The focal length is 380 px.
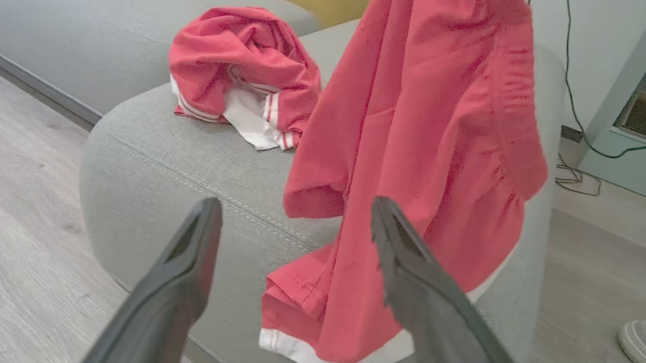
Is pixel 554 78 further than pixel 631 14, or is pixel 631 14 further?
pixel 631 14

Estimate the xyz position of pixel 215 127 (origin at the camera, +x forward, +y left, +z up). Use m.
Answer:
(0.453, 0.130, 0.066)

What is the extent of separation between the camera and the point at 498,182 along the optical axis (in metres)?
0.182

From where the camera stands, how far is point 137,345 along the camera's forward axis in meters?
0.065

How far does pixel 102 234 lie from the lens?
1.654 ft

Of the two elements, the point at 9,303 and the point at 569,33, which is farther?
the point at 569,33

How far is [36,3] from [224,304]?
0.966 m

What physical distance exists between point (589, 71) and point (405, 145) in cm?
143.5

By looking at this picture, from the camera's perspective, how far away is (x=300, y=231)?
14.43 inches

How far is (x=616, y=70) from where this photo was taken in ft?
4.080

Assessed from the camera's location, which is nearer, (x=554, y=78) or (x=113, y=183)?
(x=113, y=183)

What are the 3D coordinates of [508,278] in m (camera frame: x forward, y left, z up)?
(0.354, -0.166, -0.087)

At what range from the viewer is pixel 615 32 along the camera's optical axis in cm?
119.8

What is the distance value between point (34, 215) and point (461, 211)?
34.00 inches

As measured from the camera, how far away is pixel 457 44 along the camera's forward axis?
172mm

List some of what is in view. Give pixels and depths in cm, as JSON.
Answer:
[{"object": "hanging garment", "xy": [433, 127], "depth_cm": 18.2}]

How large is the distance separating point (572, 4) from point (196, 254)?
153.2 centimetres

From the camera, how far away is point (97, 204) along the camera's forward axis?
0.489 meters
